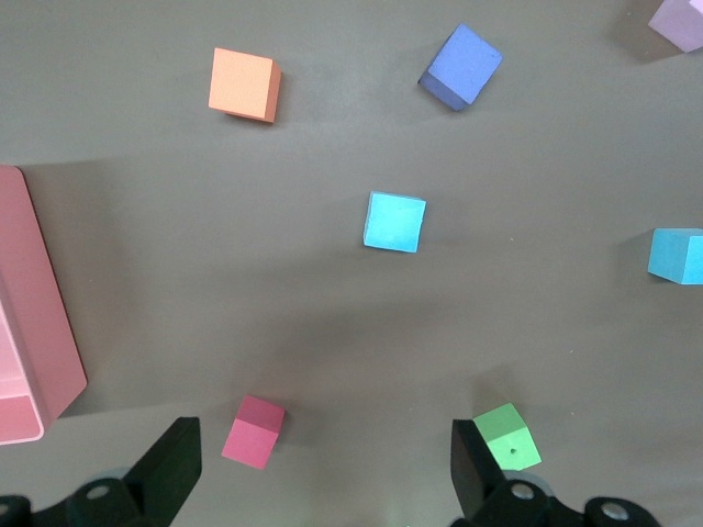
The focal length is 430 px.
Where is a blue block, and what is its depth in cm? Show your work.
Pixel: (457, 74)
Edges: (438, 52), (484, 86)
Span in the image = √((484 - 438)² + (86 - 52)²) = 57 px
True span ≈ 6.0 cm
Distance = focal length · true span / span in the image = 430 · 6.0 / 57 = 45.3 cm
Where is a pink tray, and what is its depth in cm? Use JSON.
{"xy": [42, 378], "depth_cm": 49.1}
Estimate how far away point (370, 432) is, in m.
0.610
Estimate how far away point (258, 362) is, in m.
0.581
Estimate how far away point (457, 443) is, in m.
0.141
